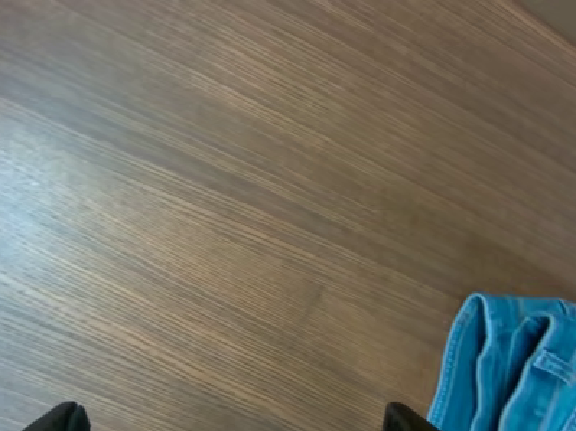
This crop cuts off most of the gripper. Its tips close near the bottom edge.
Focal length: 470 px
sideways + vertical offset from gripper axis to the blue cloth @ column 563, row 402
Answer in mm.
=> right: 251 mm / down: 182 mm
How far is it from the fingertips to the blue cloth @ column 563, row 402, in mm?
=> 369 mm
